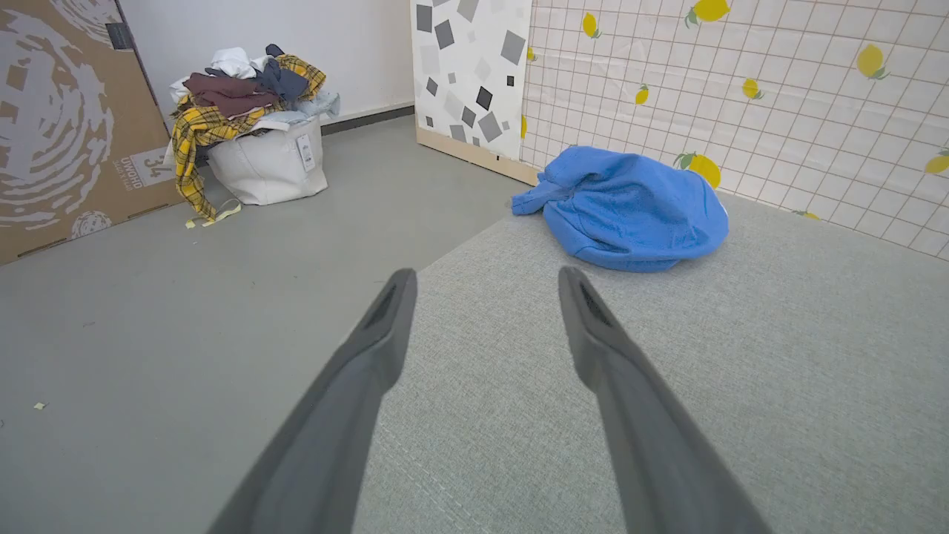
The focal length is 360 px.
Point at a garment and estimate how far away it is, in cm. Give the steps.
Position in the image: (630, 211)
Edges: (537, 185), (723, 242)
Apparent span = √((723 − 537)² + (242 − 185)²) = 195 px
True span ≈ 18.0 cm
Depth = focal length × true span ÷ apparent span = 360 × 18.0 ÷ 195 = 33.2 cm
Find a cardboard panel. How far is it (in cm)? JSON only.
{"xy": [66, 126], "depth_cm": 91.3}
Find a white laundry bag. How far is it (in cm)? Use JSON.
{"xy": [267, 159], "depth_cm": 112.3}
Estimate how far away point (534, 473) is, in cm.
20.5
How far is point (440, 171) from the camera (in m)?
1.46
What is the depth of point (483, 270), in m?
0.35
